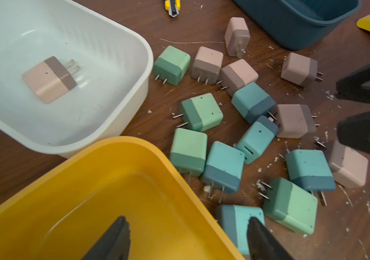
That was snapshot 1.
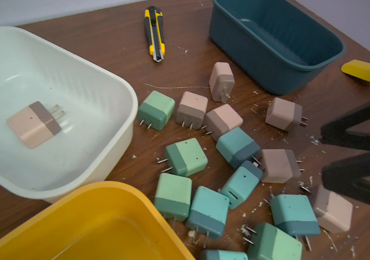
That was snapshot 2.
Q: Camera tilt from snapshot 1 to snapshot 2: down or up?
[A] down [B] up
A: [B]
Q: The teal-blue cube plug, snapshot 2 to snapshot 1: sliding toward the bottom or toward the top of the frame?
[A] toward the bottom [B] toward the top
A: [B]
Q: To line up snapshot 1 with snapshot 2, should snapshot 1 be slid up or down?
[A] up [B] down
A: [B]
